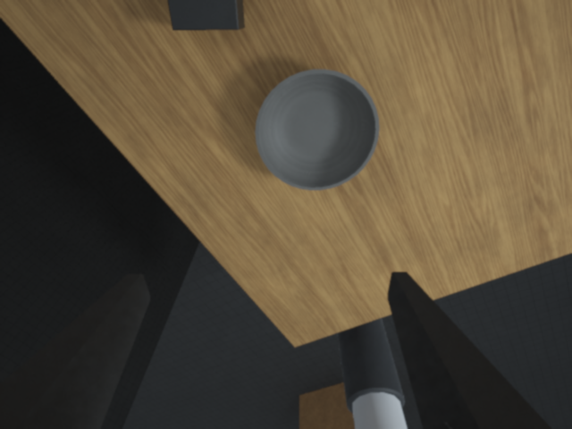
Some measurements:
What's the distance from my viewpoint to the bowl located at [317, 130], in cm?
28.9 centimeters

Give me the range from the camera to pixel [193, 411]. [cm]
190.5 centimeters

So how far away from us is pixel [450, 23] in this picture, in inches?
9.7 inches

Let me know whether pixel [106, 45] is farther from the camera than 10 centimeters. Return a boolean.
True

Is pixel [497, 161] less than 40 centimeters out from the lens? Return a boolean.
True

